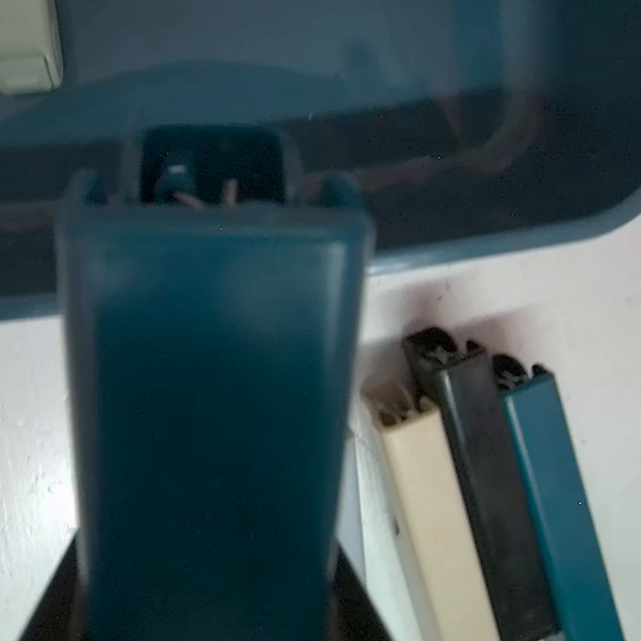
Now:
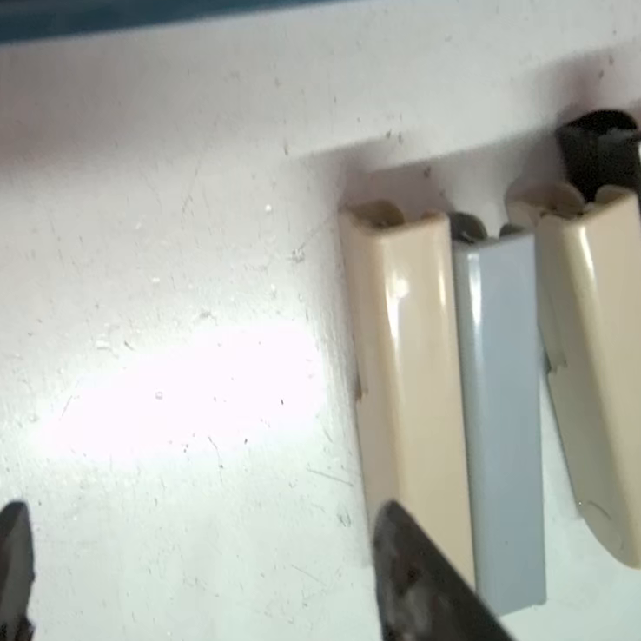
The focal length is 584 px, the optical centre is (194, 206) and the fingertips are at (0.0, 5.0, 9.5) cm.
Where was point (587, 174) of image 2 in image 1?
[416, 383]
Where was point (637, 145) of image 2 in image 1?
[441, 372]
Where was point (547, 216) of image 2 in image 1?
[380, 416]
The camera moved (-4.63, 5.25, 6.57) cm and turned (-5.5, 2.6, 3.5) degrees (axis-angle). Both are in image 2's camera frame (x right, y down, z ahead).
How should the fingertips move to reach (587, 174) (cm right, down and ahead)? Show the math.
Match in image 1: (416, 383)
Lens distortion: small
With the camera's turn undone = (416, 383) rotated by (5.5, -2.6, -3.5) degrees = (390, 309)
Disparity in x = 390 − 587 = -197 px
Pixels from centre = 390 − 194 = 196 px
Depth = (focal length × move right − pixels from centre × move ahead) / disparity = (584 × (-4.63) − 196 × 6.57) / (-197) = (-2703.92 − 1287.72) / (-197) = -3991.64 / (-197) = 20.3 cm
Right of the camera = (x − centre x) × depth / focal length = (587 − 194) × 20.3 / 584 = 13.7 cm
Down from the camera = (y − centre y) × depth / focal length = (174 − 206) × 20.3 / 584 = -1.1 cm
Offset = (right, down, depth) − fingertips = (13.7, -1.1, 20.3) − (0.0, 5.0, 9.5) = (13.7, -6.1, 10.8) cm
Between the fingers? no
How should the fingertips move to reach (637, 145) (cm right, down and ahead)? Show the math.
Match in image 1: (441, 372)
Lens distortion: small
With the camera's turn undone = (441, 372) rotated by (5.5, -2.6, -3.5) degrees = (413, 297)
Disparity in x = 413 − 637 = -224 px
Pixels from centre = 413 − 194 = 219 px
Depth = (focal length × move right − pixels from centre × move ahead) / disparity = (584 × (-4.63) − 219 × 6.57) / (-224) = (-2703.92 − 1438.83) / (-224) = -4142.75 / (-224) = 18.5 cm
Right of the camera = (x − centre x) × depth / focal length = (637 − 194) × 18.5 / 584 = 14.0 cm
Down from the camera = (y − centre y) × depth / focal length = (145 − 206) × 18.5 / 584 = -1.9 cm
Offset = (right, down, depth) − fingertips = (14.0, -1.9, 18.5) − (0.0, 5.0, 9.5) = (14.0, -6.9, 9.0) cm
Between the fingers? no
